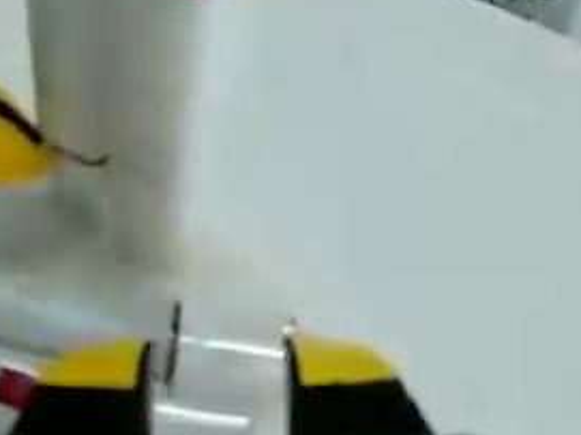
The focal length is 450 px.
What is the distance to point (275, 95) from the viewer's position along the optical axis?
0.32 metres

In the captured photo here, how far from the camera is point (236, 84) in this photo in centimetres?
32.2

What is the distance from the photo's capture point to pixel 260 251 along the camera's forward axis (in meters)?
0.21

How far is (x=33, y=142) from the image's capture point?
0.17 m

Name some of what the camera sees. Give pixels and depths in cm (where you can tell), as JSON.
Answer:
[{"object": "clear bottle", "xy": [224, 380]}, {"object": "white table", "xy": [479, 211], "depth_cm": 26.7}]

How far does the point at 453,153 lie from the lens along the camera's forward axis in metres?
0.31

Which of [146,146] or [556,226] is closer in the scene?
[146,146]

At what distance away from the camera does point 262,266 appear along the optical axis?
0.20 m

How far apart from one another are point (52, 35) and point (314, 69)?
0.26m

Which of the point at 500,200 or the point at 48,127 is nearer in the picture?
the point at 48,127

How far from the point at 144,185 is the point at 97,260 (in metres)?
0.05

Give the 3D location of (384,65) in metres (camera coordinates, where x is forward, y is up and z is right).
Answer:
(0.411, 0.143, 0.095)

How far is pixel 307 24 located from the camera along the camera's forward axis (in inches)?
17.97

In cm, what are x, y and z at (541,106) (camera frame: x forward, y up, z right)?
(43.0, 10.8, 28.1)

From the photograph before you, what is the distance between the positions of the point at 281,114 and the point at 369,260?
133mm

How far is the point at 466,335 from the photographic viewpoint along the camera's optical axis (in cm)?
19.6

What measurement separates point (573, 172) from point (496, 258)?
173 millimetres

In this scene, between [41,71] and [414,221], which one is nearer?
[41,71]
